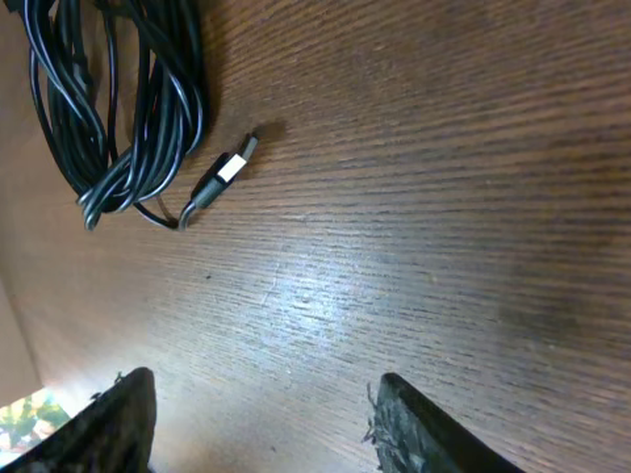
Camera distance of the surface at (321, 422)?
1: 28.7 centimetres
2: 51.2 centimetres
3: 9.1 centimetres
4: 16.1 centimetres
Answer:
4: 16.1 centimetres
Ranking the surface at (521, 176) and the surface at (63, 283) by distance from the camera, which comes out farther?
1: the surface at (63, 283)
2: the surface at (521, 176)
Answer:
1: the surface at (63, 283)
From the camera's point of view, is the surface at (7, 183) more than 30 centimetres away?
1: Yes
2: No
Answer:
1: Yes
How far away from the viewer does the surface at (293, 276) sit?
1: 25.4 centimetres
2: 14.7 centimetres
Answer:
2: 14.7 centimetres
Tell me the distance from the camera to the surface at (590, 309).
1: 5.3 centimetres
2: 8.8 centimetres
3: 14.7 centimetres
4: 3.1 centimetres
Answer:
2: 8.8 centimetres
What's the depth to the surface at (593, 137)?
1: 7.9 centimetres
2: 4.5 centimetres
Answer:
1: 7.9 centimetres
